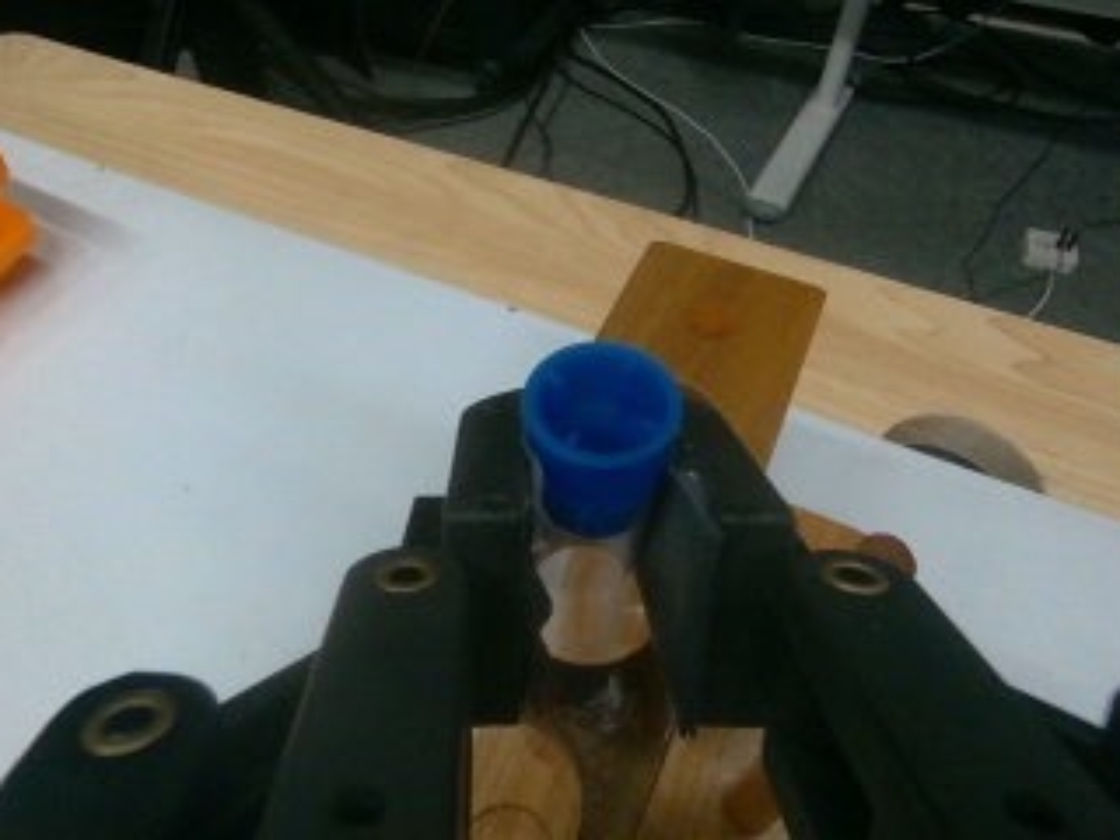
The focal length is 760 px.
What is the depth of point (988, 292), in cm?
116.6
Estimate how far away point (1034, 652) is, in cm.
18.5
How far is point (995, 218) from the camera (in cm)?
127.0
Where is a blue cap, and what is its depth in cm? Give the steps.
Pixel: (600, 397)
Endpoints: (526, 441), (670, 441)
Size in pixels = 670 − 526 = 144 px
Physical size ≈ 1.3 cm
Distance from the camera = focal length × physical size ÷ size in pixels = 760 × 1.3 ÷ 144 = 6.9 cm
